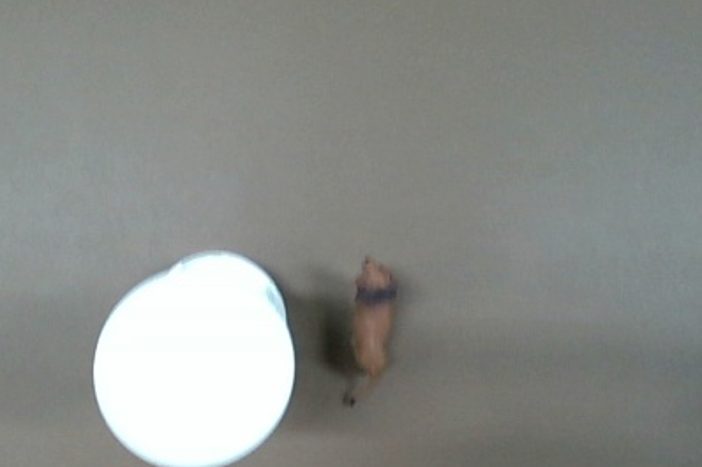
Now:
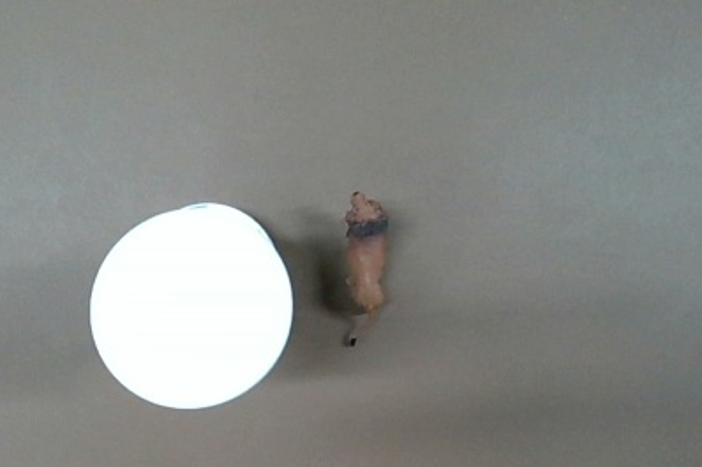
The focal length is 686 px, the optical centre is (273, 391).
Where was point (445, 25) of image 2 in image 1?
[468, 102]
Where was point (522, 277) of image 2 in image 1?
[525, 352]
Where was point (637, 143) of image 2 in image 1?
[647, 232]
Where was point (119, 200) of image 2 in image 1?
[134, 241]
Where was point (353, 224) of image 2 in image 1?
[362, 291]
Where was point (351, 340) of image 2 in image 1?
[351, 400]
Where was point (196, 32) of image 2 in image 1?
[226, 87]
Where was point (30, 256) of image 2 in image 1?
[42, 287]
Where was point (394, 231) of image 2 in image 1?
[402, 298]
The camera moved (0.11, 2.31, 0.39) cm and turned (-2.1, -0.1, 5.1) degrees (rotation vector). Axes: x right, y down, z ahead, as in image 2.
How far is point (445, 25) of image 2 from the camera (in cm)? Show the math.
Same point in image 1: (468, 102)
Lens distortion: small
Corrected for the turn = (468, 102) rotated by (2.1, 0.1, -5.1) degrees = (445, 55)
Parallax in y = 55 − 25 = 30 px
Pixels from centre = 55 − 391 = -336 px
Depth = (focal length × move down − pixels from centre × move ahead) / parallax = (686 × 2.31 − (-336) × 0.39) / 30 = (1584.66 − (-131.04)) / 30 = 1715.7 / 30 = 57.2 cm
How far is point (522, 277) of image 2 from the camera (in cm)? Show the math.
Same point in image 1: (525, 352)
Lens distortion: small
Corrected for the turn = (525, 352) rotated by (2.1, 0.1, -5.1) degrees = (522, 304)
Parallax in y = 304 − 277 = 27 px
Pixels from centre = 304 − 391 = -87 px
Depth = (focal length × move down − pixels from centre × move ahead) / parallax = (686 × 2.31 − (-87) × 0.39) / 27 = (1584.66 − (-33.93)) / 27 = 1618.59 / 27 = 59.9 cm
